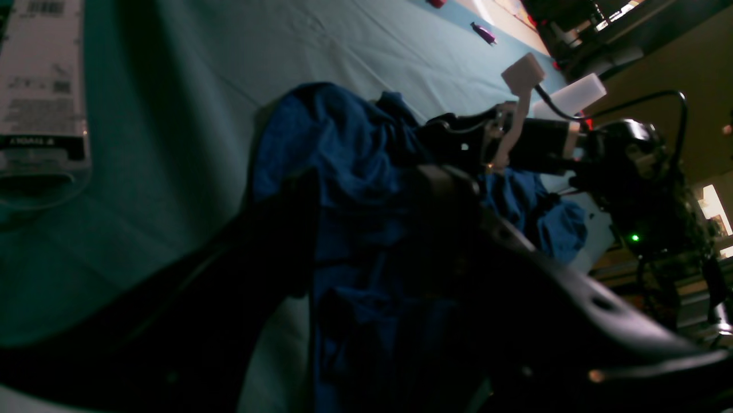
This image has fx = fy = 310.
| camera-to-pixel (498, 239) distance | 8.1 centimeters. |
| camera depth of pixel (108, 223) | 16.9 centimeters. |
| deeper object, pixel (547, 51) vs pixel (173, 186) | Pixel (547, 51). |
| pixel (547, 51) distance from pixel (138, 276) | 138.5 centimeters. |
